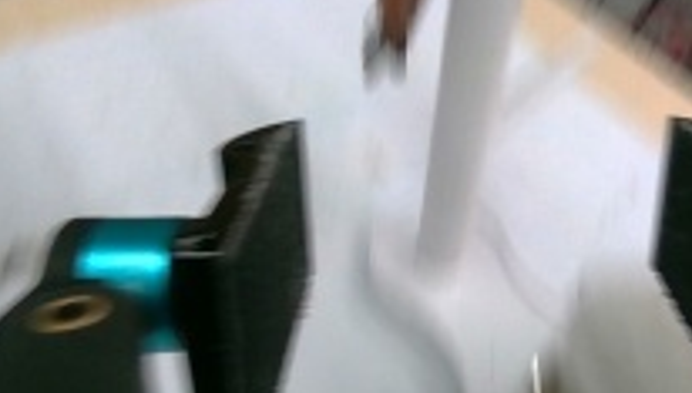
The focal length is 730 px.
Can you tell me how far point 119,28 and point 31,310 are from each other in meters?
0.376

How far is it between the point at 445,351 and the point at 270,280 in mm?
189

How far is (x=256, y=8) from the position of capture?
43.8 centimetres

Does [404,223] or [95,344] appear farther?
[404,223]

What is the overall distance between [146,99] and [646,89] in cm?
26.7

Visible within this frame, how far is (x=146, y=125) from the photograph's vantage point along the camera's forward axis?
368 millimetres

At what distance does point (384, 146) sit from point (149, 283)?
28.1 cm

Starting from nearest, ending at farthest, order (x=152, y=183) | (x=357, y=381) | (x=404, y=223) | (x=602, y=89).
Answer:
(x=357, y=381) < (x=404, y=223) < (x=152, y=183) < (x=602, y=89)

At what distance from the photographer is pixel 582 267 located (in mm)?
306

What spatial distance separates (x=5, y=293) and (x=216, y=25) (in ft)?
0.640

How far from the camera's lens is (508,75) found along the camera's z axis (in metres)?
0.397

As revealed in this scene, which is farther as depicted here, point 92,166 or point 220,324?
point 92,166

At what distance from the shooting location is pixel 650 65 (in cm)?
40.7

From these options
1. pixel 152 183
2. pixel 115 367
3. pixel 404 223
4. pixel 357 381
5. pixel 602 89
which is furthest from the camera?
pixel 602 89

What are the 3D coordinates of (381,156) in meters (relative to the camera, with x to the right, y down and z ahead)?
(0.018, -0.019, 0.354)

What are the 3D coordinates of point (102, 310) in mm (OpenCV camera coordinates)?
(-23, 11, 73)

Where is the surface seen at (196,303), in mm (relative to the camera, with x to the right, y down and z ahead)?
(-16, 12, 81)

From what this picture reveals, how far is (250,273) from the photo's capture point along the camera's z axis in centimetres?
8.6

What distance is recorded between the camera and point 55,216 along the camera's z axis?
329 mm

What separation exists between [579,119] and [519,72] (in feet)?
0.152

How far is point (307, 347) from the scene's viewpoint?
0.284m

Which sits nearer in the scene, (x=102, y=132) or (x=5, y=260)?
(x=5, y=260)

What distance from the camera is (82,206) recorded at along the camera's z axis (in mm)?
333
